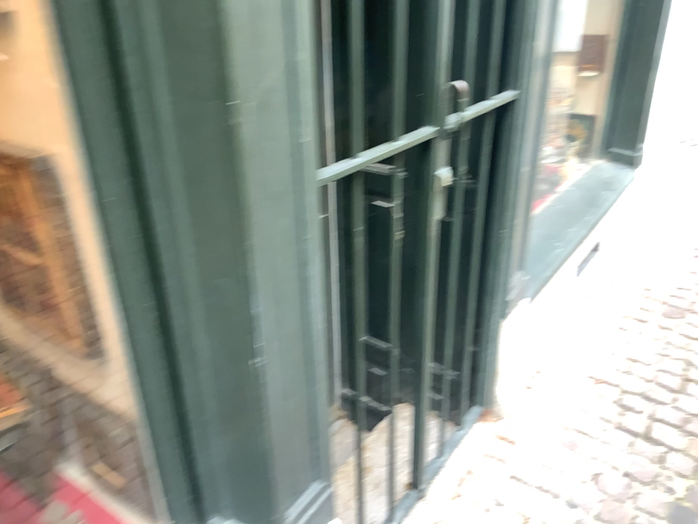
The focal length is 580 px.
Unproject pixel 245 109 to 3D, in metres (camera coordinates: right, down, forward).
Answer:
(-0.12, -0.19, 0.72)

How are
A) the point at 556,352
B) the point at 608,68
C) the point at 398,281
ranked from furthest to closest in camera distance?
1. the point at 608,68
2. the point at 556,352
3. the point at 398,281

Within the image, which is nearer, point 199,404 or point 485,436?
point 199,404

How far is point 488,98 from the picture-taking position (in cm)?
147

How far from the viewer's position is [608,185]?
280 centimetres

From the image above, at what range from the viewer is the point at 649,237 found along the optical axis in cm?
323

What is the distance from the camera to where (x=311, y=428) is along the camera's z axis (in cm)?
103

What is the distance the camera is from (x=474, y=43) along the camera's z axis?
1479 millimetres

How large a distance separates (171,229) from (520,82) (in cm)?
105

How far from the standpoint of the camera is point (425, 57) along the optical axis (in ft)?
5.13

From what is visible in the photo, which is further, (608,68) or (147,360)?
(608,68)

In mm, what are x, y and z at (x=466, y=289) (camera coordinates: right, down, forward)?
(388, 85, 1834)

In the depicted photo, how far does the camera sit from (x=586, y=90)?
3.01 meters

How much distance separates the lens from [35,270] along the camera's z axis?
0.96 metres

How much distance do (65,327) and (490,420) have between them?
1.45 meters

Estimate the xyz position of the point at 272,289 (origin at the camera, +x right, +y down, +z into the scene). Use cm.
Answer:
(-11, 4, 91)

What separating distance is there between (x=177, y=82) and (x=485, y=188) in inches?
42.4

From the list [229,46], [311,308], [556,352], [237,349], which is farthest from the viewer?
[556,352]

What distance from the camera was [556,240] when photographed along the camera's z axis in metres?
2.31

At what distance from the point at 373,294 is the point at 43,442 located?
783 millimetres

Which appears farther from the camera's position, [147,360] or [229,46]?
[147,360]

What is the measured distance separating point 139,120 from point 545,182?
2.53 metres

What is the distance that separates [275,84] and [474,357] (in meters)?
1.39
